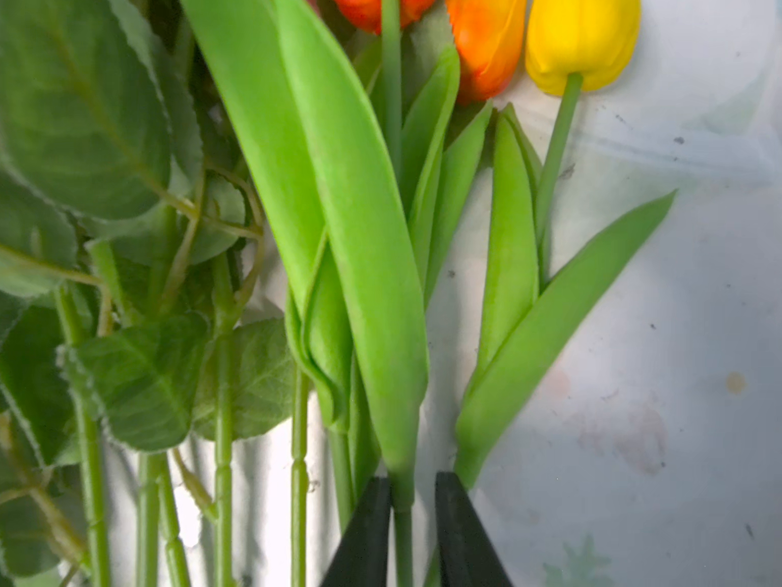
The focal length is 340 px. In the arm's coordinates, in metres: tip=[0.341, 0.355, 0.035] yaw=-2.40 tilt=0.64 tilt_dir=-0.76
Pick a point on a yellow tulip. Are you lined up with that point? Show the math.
Yellow tulip: at (584, 21)
Spot straight below the gripper: (406, 488)
Gap right in the image ~ 0.053 m
Gap up in the image ~ 0.128 m
Image right, in the arm's axes = (cos(yaw), sin(yaw)) = (cos(-2.40), sin(-2.40)) = (-0.737, -0.675)
Image up, in the arm's axes = (-sin(yaw), cos(yaw)) = (0.675, -0.737)
Move = gap right * image right + gap up * image up = 0.053 * (-0.737, -0.675) + 0.128 * (0.675, -0.737) = (0.047, -0.130) m
Goal = tip + move = (0.341, 0.355) + (0.047, -0.130) = (0.388, 0.225) m
Length of the move = sqrt(0.047**2 + (-0.130)**2) = 0.138 m
Lined up (within 0.02 m)? 0.138 >= 0.02, so no
